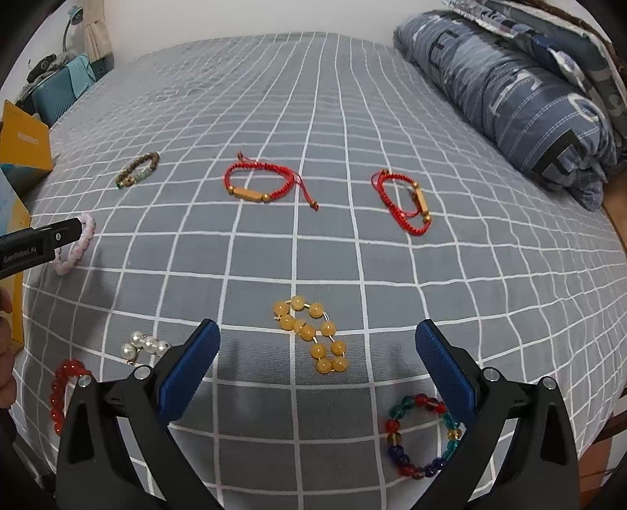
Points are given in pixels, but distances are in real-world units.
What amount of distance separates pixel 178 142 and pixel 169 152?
28mm

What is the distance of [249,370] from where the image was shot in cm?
13.4

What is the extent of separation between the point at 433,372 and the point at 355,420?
0.220ft

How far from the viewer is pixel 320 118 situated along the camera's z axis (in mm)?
331

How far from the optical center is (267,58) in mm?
562

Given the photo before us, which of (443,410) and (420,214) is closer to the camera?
(443,410)

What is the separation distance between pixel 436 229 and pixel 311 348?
0.515 feet

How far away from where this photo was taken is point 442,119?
1.379 ft

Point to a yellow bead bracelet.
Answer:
(311, 334)

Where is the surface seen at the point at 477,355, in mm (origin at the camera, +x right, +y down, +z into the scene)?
(125, 79, 149)

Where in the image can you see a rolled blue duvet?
(509, 93)

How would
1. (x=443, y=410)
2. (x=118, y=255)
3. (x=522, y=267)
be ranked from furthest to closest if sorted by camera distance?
(x=522, y=267), (x=118, y=255), (x=443, y=410)

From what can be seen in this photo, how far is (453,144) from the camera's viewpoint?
340 millimetres

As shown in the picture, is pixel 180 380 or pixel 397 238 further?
pixel 397 238

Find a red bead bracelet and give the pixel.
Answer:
(59, 392)

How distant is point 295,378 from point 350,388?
35 millimetres

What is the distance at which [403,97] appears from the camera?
0.466m

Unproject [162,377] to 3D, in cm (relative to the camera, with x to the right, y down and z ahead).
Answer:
(-5.4, 4.2, 6.2)

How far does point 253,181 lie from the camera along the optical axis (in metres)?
0.222

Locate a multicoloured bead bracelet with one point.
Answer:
(421, 436)

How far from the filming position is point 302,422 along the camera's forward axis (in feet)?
0.394
